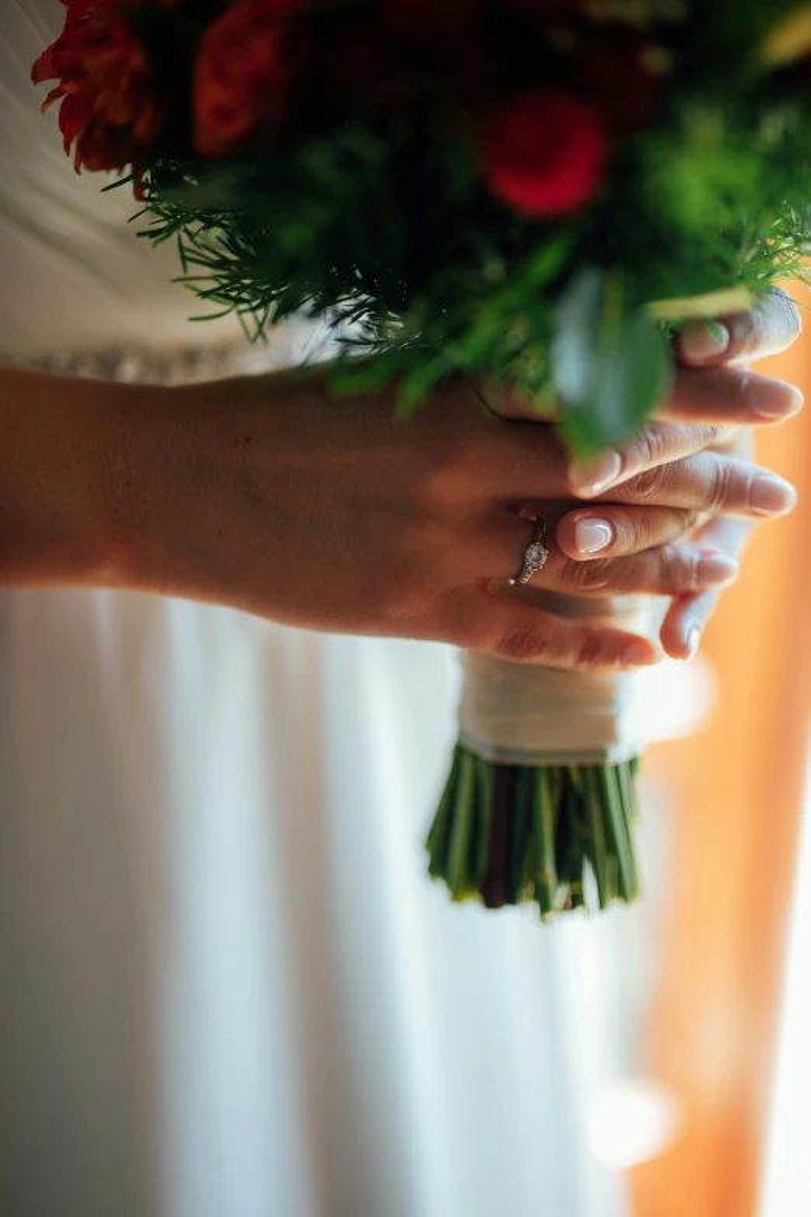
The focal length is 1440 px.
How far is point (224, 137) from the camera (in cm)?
44.1
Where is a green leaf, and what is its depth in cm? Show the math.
Position in the image: (605, 364)
Endpoints: (600, 271), (609, 446)
Size in pixels = sqrt((609 - 600)**2 + (446 - 271)**2) = 175 px
Physical size ~ 4.9 cm
Depth = focal length * physical size / size in pixels = 1440 * 4.9 / 175 = 40.3 cm
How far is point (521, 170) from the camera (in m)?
0.400
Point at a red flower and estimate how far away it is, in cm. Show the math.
Position in the image: (544, 153)
Endpoints: (518, 97), (572, 210)
Size in pixels = sqrt((572 - 518)**2 + (210 - 97)**2) = 125 px
Physical size ~ 3.5 cm
Depth = focal length * physical size / size in pixels = 1440 * 3.5 / 125 = 40.3 cm
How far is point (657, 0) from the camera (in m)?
0.398
